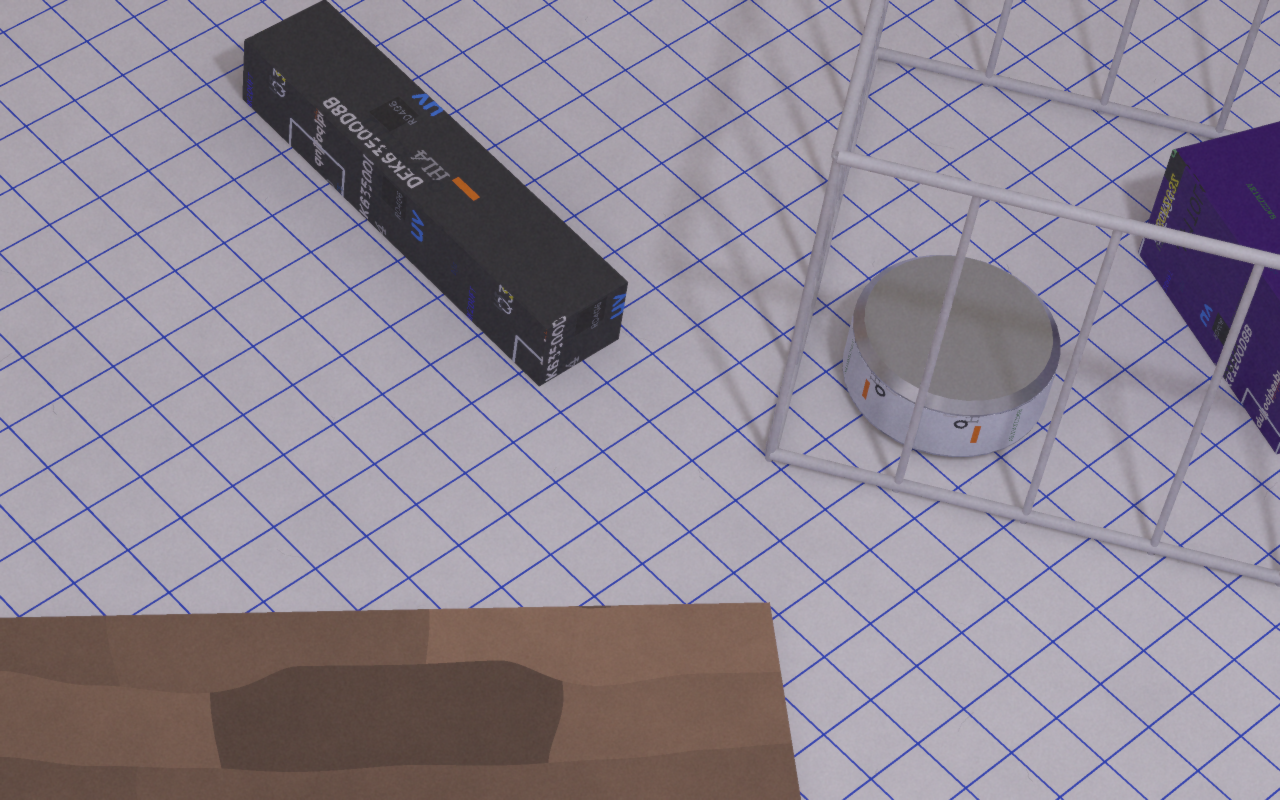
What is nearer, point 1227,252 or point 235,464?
point 1227,252

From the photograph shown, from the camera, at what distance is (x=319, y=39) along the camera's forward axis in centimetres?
144.3

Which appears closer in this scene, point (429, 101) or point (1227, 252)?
point (1227, 252)

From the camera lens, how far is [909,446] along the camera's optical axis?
134.8 cm

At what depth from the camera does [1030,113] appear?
59.67 inches

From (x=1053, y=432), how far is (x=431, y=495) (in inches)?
9.57

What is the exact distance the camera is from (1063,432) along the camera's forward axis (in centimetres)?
140.0

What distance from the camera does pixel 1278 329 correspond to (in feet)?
4.521

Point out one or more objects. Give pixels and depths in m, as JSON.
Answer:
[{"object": "can", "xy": [972, 364], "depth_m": 1.371}]

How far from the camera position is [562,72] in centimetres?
149.9

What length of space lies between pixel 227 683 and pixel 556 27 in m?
0.381

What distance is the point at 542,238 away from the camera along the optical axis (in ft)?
4.546

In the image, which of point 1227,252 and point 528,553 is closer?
point 1227,252

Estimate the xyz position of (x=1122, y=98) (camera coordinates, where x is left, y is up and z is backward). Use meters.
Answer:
(-0.215, 0.134, -1.528)

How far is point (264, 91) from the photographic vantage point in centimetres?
144.7

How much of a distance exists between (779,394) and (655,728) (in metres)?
0.147

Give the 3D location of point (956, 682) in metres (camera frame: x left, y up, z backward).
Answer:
(-0.121, -0.108, -1.315)

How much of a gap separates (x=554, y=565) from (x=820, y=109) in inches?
11.09
